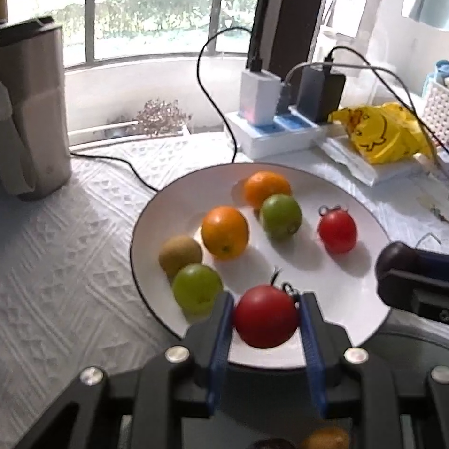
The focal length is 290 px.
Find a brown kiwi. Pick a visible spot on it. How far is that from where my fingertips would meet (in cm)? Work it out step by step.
Where the fingertips would meet: pixel (263, 304), depth ≈ 13.1 cm
Brown kiwi: pixel (180, 255), depth ≈ 16.8 cm
Forward = object depth - fingertip depth = 16.8 - 13.1 = 3.7 cm
Right of the fingertips ≈ -5.0 cm
Down from the fingertips ≈ -1.9 cm
Distance = √(forward² + right² + down²) = √(3.7² + (-5.0)² + (-1.9)²) = 6.5 cm
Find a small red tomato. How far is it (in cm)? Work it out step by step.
Location: (337, 232)
Edges: (336, 206), (338, 255)
Apparent size = √((338 - 336)² + (255 - 206)²) = 49 px
Real size ≈ 3.6 cm
Depth = focal length × real size / apparent size = 290 × 3.6 / 49 = 21.3 cm
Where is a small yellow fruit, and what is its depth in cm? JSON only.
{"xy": [325, 445], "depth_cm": 10.4}
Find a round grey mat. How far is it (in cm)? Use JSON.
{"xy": [416, 349], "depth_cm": 16.9}
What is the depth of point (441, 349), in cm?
17.0
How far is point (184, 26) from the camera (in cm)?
137.6
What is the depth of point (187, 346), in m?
0.085
